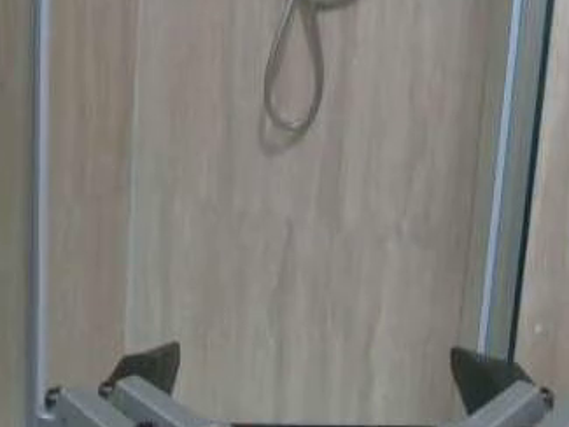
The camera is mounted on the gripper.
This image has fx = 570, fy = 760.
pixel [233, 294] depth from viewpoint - 1.251 m
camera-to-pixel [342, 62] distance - 1.138 m
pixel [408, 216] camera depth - 1.123 m
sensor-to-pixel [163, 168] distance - 1.274 m
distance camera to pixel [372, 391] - 1.174 m
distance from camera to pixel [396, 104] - 1.114 m
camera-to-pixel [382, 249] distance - 1.143 m
